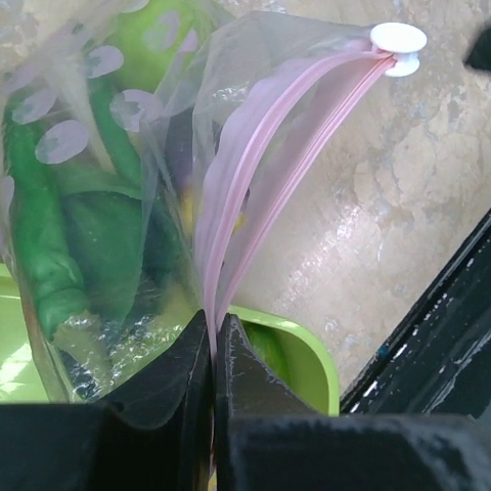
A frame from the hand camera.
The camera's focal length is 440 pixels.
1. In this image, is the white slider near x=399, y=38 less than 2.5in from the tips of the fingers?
no
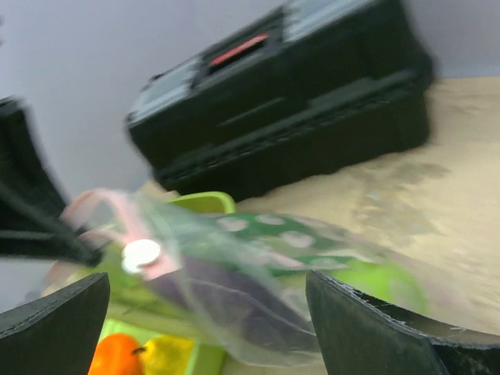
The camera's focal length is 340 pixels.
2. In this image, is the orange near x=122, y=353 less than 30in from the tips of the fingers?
yes
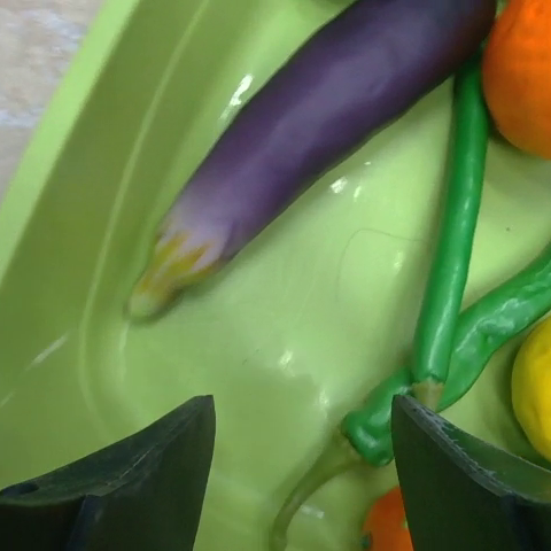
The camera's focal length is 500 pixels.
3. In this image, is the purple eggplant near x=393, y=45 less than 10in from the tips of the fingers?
yes
